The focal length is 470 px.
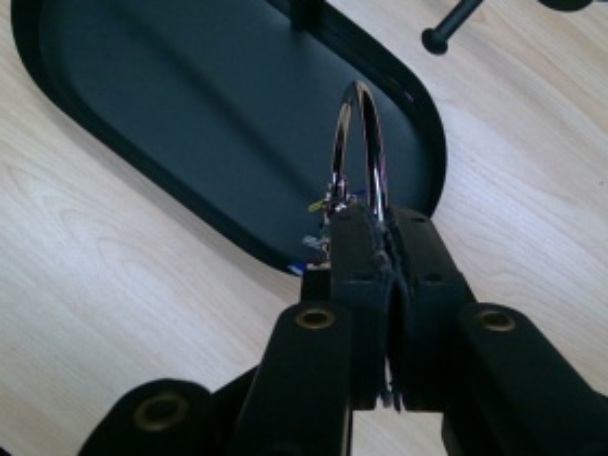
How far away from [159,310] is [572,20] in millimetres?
357

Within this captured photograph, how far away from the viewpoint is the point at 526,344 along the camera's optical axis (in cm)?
6.5

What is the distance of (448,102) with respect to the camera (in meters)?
0.33

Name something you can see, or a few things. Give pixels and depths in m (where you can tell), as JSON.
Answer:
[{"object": "ring", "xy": [371, 132]}, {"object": "hook peg", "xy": [457, 16], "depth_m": 0.134}, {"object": "tray", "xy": [150, 89], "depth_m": 0.324}]

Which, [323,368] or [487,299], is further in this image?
[487,299]

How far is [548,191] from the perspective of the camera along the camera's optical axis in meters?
0.32

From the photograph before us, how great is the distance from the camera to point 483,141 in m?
0.32

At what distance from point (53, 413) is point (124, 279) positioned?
0.318 feet

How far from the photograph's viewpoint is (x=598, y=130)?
0.32 metres

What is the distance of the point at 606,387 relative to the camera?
312 millimetres

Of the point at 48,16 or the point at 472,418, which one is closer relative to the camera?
the point at 472,418

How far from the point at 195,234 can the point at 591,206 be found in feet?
0.91

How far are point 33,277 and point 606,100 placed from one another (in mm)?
415

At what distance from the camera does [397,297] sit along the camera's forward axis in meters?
0.09

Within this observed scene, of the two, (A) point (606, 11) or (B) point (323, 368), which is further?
(A) point (606, 11)

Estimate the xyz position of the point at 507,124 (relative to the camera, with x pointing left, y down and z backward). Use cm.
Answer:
(-14.4, -7.4, -32.3)

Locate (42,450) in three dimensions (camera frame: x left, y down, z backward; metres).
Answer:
(0.168, 0.144, -0.314)

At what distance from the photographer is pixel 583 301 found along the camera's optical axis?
12.42 inches
